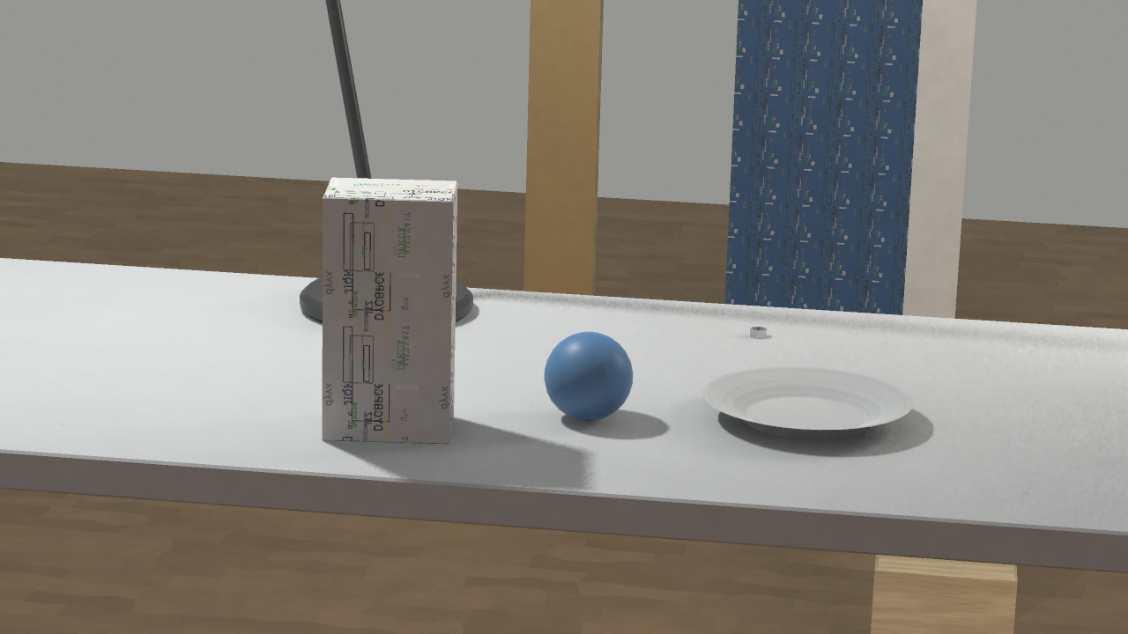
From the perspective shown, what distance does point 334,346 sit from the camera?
191.6cm

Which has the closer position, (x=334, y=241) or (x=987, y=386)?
(x=334, y=241)

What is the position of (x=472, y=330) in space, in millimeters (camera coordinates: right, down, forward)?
(-76, 11, 2226)

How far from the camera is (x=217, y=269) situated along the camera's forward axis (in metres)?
5.921

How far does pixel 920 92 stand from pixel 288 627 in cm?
122.4

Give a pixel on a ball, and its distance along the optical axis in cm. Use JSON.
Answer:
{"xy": [588, 376], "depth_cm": 196.1}

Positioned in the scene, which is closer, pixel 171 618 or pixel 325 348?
pixel 325 348

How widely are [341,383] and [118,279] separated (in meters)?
0.495

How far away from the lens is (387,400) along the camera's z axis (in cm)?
192.7

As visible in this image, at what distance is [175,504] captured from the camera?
14.563 feet

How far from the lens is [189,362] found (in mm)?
2116

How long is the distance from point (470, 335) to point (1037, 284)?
393.8 centimetres

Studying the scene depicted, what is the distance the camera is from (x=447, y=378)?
192.2 cm

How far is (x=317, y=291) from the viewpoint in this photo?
7.424ft

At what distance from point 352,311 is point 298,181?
16.093 feet

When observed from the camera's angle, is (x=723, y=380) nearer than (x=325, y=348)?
No

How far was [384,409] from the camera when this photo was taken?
1929 millimetres

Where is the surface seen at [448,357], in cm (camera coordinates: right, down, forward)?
(-8.4, 3.0, 191.8)
